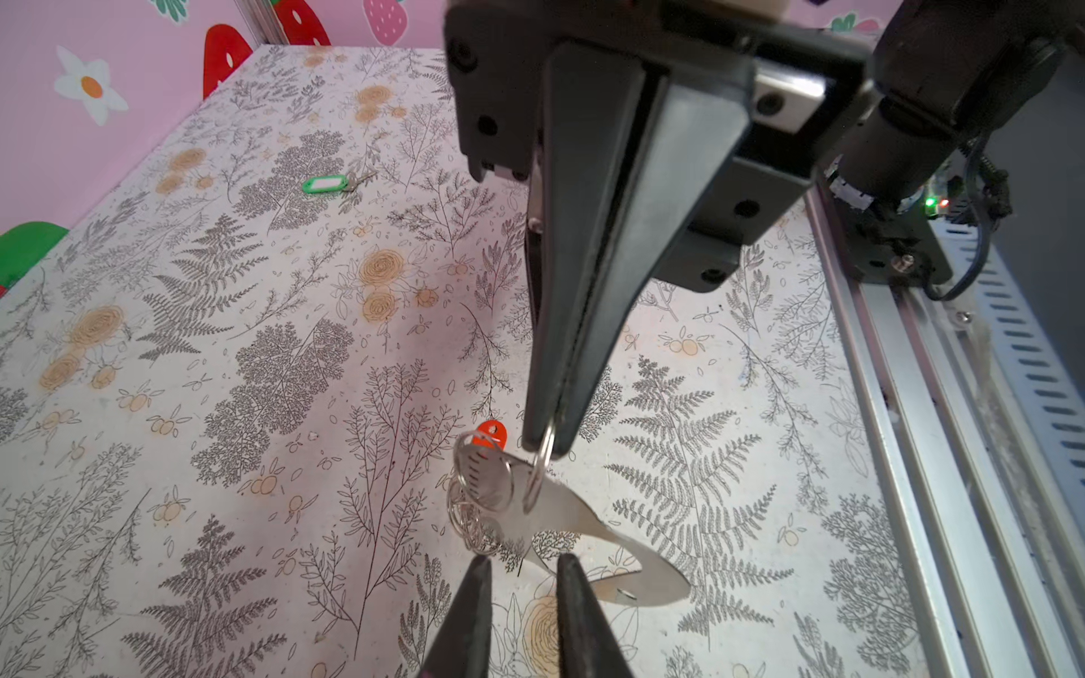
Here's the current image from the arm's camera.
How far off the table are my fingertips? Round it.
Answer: I'd estimate 0.14 m.
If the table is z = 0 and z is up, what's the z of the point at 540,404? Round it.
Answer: It's 0.17 m up.
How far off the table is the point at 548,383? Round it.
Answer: It's 0.17 m up.
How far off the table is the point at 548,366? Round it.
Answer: It's 0.17 m up.
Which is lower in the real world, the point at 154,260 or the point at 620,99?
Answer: It's the point at 154,260.
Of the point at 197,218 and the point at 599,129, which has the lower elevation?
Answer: The point at 197,218 is lower.
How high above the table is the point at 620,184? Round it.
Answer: Its height is 0.19 m.
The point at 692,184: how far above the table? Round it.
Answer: It's 0.19 m up.
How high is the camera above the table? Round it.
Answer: The camera is at 0.25 m.
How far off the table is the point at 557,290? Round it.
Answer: It's 0.18 m up.
